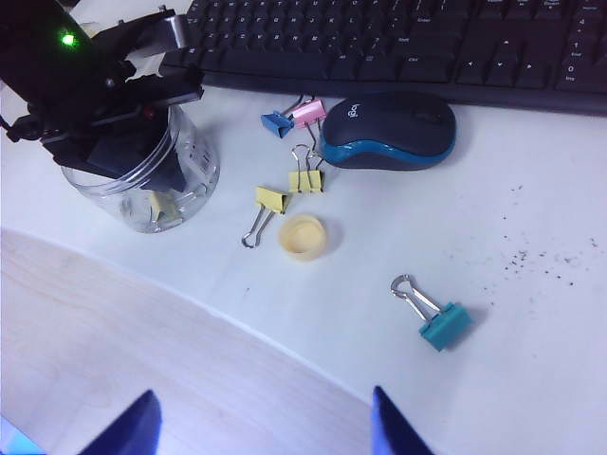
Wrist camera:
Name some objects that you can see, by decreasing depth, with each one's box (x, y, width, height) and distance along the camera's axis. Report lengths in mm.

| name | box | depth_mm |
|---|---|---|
| teal binder clip | [261, 111, 33, 27] | 362 |
| pink binder clip | [291, 100, 35, 28] | 356 |
| yellow binder clip | [288, 144, 35, 49] | 324 |
| yellow binder clip | [241, 187, 49, 61] | 323 |
| beige round cap | [278, 214, 48, 47] | 304 |
| black keyboard | [160, 0, 447, 115] | 295 |
| black computer mouse | [321, 92, 135, 79] | 291 |
| teal binder clip | [391, 275, 81, 76] | 238 |

